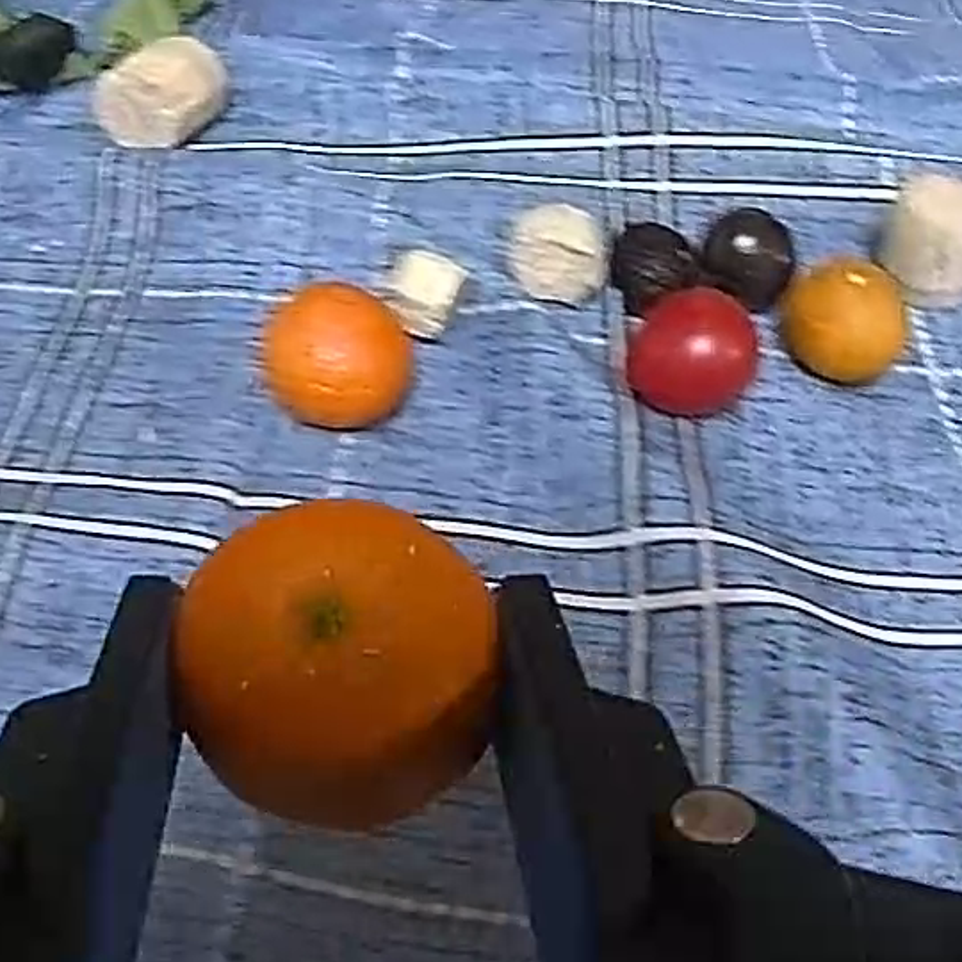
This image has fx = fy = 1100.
A grasp on the orange at [337, 642] requires a jaw opening of about 3.0cm.
Between the dark fruit at [752, 257] and the orange at [337, 642], the nearer to the camera turns out to be the orange.
